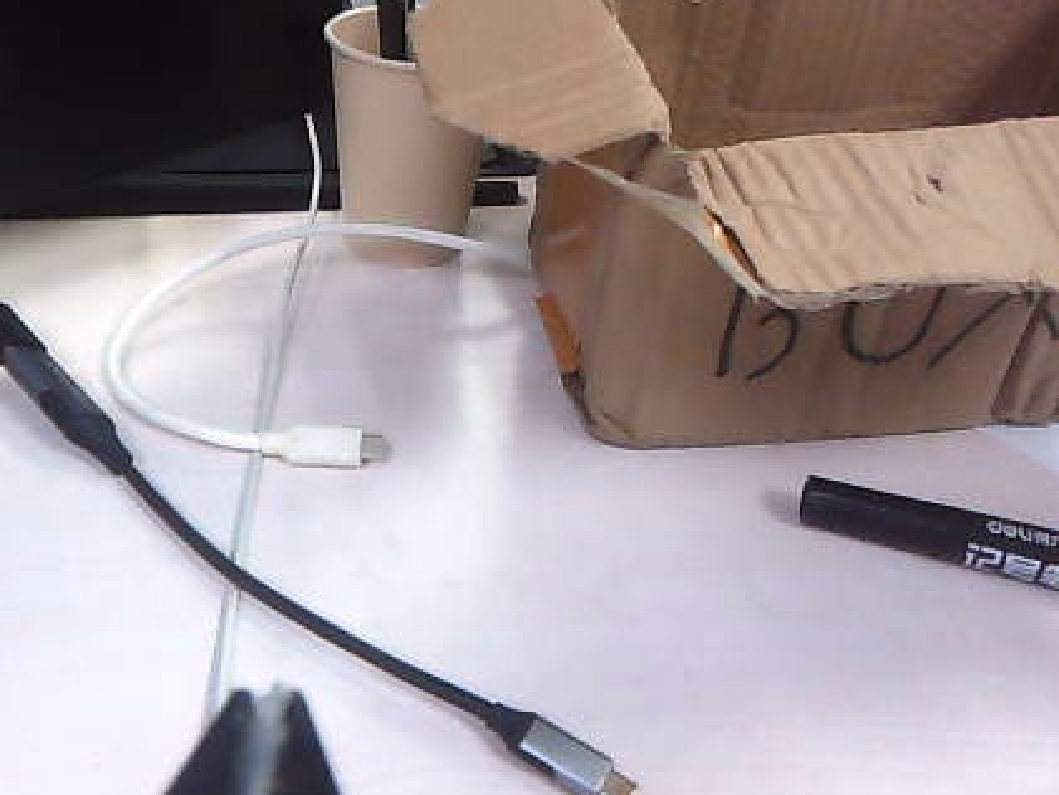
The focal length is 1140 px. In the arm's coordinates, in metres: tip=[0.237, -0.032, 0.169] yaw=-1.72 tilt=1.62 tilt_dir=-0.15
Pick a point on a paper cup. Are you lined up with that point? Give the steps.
Paper cup: at (396, 139)
Going straight down, the gripper lands: below the image
Error right in the image ≈ 0.016 m
Error up in the image ≈ 0.356 m
Image right, in the arm's axes = (cos(yaw), sin(yaw)) = (cos(-1.72), sin(-1.72)) = (-0.149, -0.989)
Image up, in the arm's axes = (-sin(yaw), cos(yaw)) = (0.989, -0.149)
Move = error right × image right + error up × image up = 0.016 × (-0.149, -0.989) + 0.356 × (0.989, -0.149) = (0.350, -0.069) m
New position = tip + move = (0.237, -0.032) + (0.350, -0.069) = (0.587, -0.101) m
Distance to move = √(0.350² + (-0.069)²) = 0.357 m
Lined up (within 0.02 m)? 0.357 ≥ 0.02, so no
